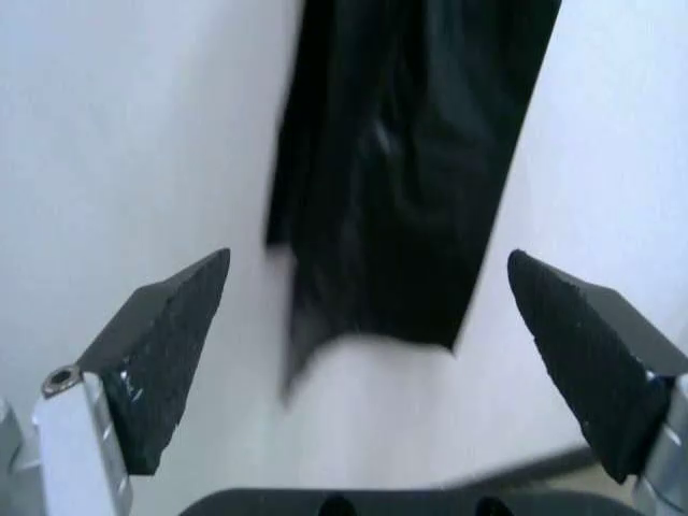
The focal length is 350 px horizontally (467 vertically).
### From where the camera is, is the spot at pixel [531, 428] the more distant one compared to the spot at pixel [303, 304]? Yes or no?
Yes.

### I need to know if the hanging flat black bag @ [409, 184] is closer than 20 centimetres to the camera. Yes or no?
No.

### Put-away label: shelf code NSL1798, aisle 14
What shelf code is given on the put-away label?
NSL1798

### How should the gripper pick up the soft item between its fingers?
Pinch a loose fold firmly and lift slowly so that it doesn't slip or snag.

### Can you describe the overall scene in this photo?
A limp black item, like a plastic bag or piece of fabric, is seen against a plain white surface. Two dark gripper fingers reach in from the left and right, and the picture is somewhat blurry.

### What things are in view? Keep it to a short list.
Gripper fingers, limp black sheet-like item, white surface

